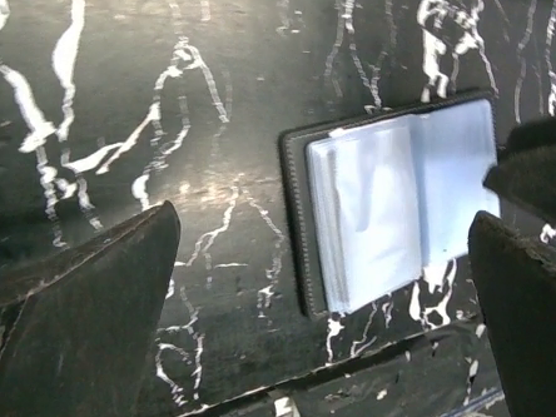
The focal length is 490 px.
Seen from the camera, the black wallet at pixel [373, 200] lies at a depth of twenty-six centimetres.
